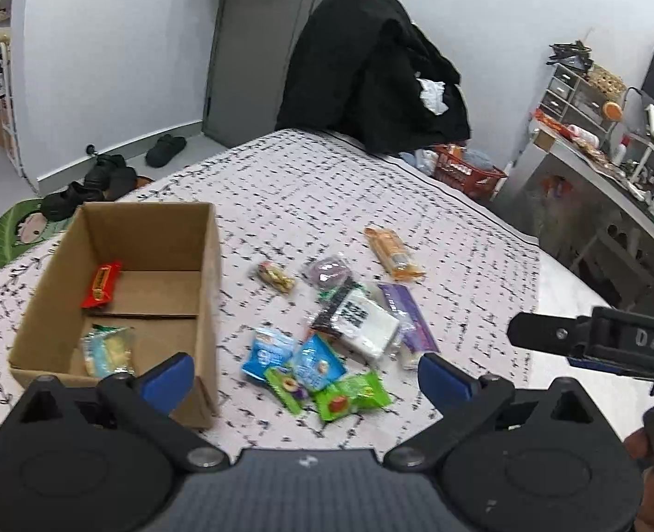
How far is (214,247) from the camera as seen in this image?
0.312m

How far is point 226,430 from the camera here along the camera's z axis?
0.856 feet

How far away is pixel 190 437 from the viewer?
6.3 centimetres

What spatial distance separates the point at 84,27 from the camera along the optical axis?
30.50 inches

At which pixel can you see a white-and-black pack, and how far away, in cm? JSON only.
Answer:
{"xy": [364, 319], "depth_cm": 34.2}

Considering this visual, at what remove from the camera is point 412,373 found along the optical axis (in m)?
0.344

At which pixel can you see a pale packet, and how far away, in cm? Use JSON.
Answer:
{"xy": [107, 351], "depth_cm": 25.6}

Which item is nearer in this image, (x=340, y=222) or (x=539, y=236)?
(x=340, y=222)

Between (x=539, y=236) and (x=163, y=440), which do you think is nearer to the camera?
(x=163, y=440)

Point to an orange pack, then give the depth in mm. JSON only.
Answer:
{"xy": [394, 254], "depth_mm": 458}

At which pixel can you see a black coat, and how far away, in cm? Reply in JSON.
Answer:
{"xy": [371, 70], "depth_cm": 63.5}

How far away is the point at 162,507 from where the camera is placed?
4.2 centimetres

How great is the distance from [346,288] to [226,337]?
13.4 cm

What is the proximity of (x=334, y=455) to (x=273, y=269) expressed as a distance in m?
0.347

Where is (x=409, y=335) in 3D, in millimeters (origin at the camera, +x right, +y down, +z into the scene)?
(88, 73, 353)

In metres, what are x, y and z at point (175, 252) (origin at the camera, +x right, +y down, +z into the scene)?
(-0.166, -0.016, 0.352)

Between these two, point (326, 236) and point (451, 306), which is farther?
point (326, 236)

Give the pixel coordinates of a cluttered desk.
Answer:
(612, 158)

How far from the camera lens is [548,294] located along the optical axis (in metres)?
0.528

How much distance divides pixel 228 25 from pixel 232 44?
107mm

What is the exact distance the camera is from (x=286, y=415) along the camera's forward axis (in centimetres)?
28.3

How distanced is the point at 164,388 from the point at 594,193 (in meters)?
1.090

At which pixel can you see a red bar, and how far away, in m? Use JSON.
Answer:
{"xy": [100, 285], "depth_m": 0.310}
